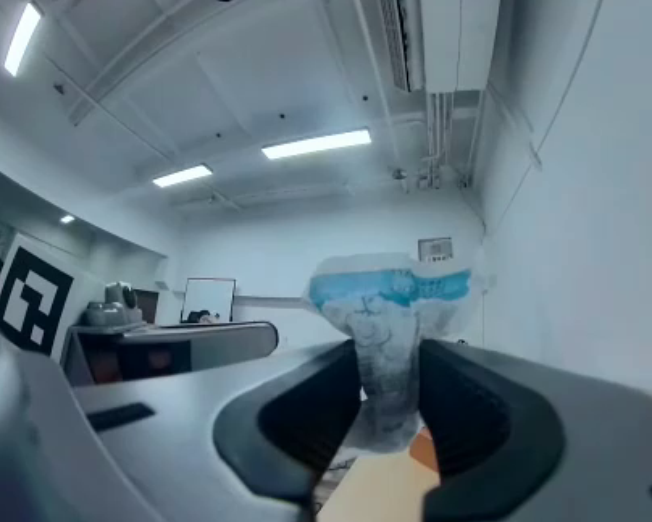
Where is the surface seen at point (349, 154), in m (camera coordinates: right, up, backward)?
(0.278, 1.431, -3.085)

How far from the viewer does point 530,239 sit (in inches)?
57.36

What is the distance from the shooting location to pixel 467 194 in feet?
9.69

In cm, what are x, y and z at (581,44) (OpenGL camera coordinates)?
(110.5, 95.2, -43.1)

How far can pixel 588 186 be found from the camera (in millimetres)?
703

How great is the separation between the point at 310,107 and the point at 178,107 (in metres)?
1.78

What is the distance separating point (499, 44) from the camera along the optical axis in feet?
3.77

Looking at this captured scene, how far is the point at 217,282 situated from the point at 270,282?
88.5cm

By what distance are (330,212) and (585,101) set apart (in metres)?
3.36

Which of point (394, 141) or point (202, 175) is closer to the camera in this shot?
point (394, 141)

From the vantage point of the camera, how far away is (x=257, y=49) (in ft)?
6.17

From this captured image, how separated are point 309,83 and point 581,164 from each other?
2.55m

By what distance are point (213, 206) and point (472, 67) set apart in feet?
15.56

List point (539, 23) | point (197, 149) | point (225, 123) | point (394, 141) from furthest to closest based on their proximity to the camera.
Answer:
point (197, 149) → point (225, 123) → point (394, 141) → point (539, 23)

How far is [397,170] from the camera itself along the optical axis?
2.69 meters

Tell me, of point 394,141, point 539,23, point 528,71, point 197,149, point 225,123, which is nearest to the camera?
point 539,23

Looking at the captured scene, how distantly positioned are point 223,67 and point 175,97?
89.2 centimetres

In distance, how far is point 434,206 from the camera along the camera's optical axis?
122.74 inches

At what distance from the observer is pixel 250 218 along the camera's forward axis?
14.138 feet

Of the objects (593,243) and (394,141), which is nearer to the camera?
(593,243)

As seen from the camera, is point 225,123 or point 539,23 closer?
point 539,23

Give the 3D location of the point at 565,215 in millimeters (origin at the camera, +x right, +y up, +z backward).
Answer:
(1332, 207, -942)

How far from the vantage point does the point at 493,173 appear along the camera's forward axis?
82.15 inches
